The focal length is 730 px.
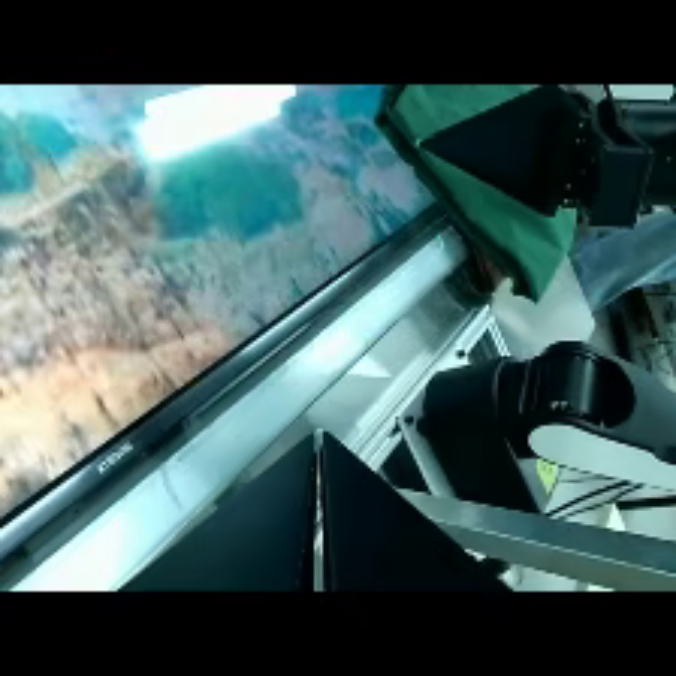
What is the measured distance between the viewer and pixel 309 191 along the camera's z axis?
0.616 m

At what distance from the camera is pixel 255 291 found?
539mm

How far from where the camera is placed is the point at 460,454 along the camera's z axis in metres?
0.626

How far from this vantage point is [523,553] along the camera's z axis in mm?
385

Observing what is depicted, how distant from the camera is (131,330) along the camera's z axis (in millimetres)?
448

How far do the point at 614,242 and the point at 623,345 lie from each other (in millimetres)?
1557

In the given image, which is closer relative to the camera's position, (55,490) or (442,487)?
(55,490)

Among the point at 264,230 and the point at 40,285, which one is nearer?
the point at 40,285

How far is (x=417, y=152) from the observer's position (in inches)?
29.82

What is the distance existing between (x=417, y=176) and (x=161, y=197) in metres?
0.366

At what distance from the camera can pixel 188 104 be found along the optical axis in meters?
0.526

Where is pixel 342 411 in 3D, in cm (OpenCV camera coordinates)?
(2.2, 5.1, 59.1)

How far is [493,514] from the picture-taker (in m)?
0.415

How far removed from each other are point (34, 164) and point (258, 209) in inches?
7.31

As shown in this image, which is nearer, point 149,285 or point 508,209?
point 149,285

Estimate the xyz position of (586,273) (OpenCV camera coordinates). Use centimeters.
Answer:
(72.3, -20.3, 192.6)

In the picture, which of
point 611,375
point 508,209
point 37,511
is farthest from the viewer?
point 508,209

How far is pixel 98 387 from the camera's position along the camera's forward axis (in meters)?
0.422

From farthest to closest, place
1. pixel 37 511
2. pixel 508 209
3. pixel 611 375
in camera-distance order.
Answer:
pixel 508 209, pixel 611 375, pixel 37 511

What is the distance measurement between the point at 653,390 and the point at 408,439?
0.194 meters

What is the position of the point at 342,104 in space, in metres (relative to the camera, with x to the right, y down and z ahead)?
(0.026, -0.232, 0.685)

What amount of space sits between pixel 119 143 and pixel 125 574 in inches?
10.58

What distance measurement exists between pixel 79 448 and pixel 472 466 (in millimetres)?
349
